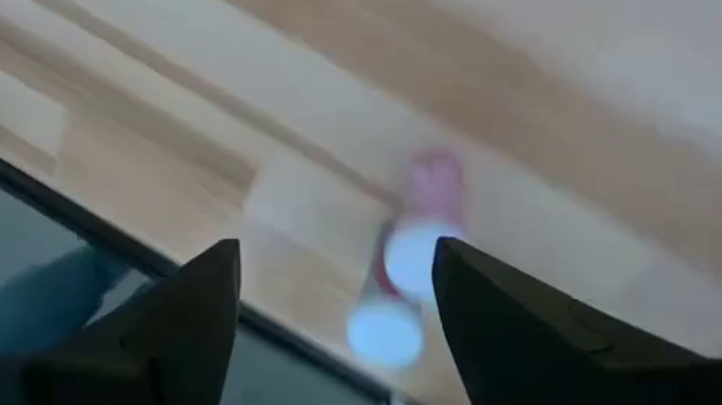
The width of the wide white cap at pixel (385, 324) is 2.5cm.
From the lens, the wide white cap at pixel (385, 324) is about 16.0cm away.
